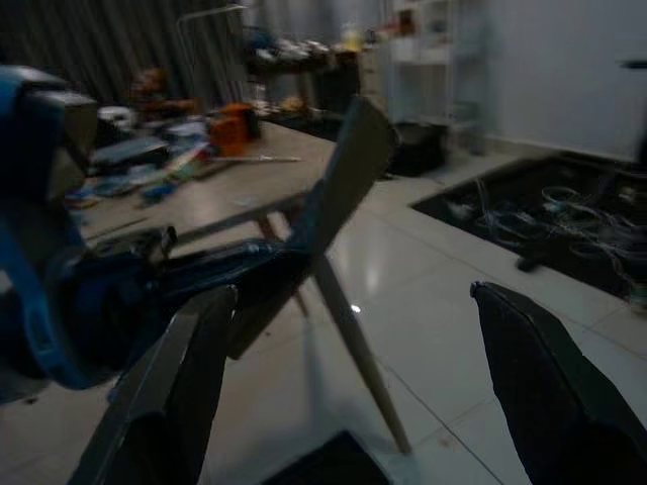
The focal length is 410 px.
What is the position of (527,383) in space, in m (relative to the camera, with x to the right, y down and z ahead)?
(0.040, 0.029, 0.081)

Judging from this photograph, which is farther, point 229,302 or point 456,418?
point 456,418

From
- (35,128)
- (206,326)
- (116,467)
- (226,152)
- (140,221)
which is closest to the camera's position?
(116,467)

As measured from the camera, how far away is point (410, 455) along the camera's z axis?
0.93 metres

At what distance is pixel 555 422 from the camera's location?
0.07m

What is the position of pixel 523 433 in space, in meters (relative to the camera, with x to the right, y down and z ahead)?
(0.040, 0.039, 0.082)

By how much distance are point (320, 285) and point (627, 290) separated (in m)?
1.00

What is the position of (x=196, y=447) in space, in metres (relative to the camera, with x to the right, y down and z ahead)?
(-0.024, 0.040, 0.078)

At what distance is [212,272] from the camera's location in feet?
0.54

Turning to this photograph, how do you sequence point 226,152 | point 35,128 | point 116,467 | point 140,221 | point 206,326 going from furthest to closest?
point 226,152, point 140,221, point 35,128, point 206,326, point 116,467

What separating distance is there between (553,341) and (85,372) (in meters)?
0.16

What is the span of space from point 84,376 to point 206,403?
99 millimetres

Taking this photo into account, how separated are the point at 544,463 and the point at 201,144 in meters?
0.88

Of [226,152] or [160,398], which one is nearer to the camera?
[160,398]

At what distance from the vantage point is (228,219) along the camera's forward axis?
0.59 m

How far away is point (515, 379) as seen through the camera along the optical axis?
8.6 cm

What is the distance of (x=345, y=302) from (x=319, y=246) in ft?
2.14

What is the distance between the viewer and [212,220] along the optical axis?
0.59 meters

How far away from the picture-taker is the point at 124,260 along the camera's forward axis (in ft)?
0.51

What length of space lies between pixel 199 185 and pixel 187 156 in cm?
11.3

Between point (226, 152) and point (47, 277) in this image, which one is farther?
point (226, 152)

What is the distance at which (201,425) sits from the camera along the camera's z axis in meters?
0.08

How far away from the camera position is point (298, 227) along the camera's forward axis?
174 mm
